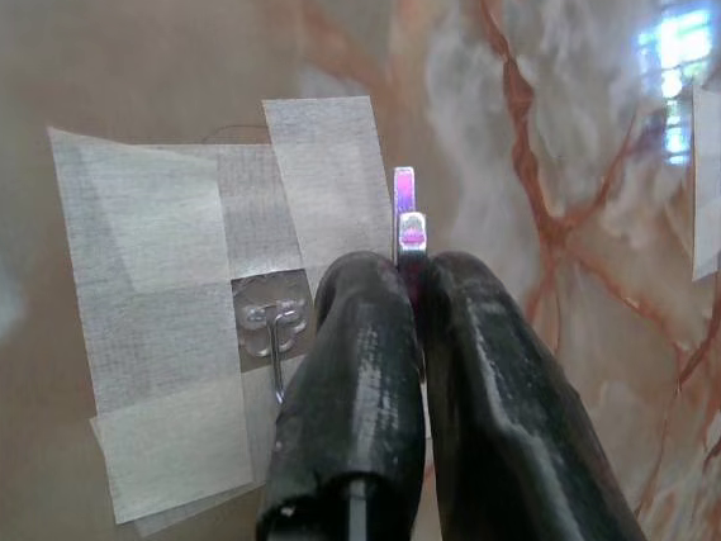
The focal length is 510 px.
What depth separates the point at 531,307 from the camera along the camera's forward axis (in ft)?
0.626

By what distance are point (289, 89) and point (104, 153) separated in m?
0.048

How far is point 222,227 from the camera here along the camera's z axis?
4.86 inches

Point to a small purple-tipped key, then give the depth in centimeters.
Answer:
[406,221], 11.1 centimeters

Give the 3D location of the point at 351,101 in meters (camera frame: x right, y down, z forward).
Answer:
(-0.002, -0.047, 0.141)

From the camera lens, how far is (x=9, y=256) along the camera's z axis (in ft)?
0.331

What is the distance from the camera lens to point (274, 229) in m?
0.131

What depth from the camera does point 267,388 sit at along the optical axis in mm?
132

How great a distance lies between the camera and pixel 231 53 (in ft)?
0.401

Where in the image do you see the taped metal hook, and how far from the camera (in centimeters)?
(274, 330), 13.2 centimeters

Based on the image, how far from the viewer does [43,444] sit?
0.348ft

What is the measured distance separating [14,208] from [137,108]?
0.105ft

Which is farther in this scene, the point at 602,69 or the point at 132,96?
the point at 602,69

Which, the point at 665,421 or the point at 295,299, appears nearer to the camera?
the point at 295,299

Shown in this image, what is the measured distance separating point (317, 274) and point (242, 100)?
4.8 centimetres

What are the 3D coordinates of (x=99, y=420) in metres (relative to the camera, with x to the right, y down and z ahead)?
(-0.057, 0.033, 0.111)

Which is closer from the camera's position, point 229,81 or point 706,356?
point 229,81

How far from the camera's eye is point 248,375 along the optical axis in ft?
0.425

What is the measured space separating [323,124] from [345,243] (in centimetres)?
3.3
